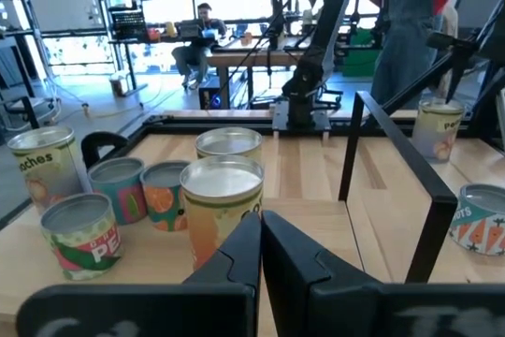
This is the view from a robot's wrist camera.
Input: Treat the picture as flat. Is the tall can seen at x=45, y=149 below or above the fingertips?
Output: In the picture, the tall can seen at x=45, y=149 is above the fingertips.
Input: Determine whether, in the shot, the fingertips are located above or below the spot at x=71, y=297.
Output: The fingertips appear above the spot at x=71, y=297 in the shot.
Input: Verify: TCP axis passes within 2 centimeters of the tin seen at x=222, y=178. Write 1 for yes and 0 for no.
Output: 0
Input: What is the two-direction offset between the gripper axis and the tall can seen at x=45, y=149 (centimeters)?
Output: To line the gripper up with the tall can seen at x=45, y=149 in its own frame, it should move 20.9 centimeters left and 3.2 centimeters down.
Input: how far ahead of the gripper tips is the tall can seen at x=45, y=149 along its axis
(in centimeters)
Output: Approximately 21.4 centimeters.
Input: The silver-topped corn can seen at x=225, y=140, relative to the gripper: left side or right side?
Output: I'm going with left.
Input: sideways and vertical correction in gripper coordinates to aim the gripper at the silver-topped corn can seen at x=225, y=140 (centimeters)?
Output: The gripper should go 1.5 centimeters left and 2.0 centimeters down.
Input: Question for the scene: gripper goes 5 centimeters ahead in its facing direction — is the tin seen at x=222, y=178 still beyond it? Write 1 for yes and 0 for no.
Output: 1
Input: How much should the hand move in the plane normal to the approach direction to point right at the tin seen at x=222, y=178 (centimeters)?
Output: The alignment correction needed for the tin seen at x=222, y=178 in the end effector's frame is 1.7 centimeters left and 3.1 centimeters down.
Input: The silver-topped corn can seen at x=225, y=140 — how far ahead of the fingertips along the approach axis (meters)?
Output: Approx. 0.202 meters.
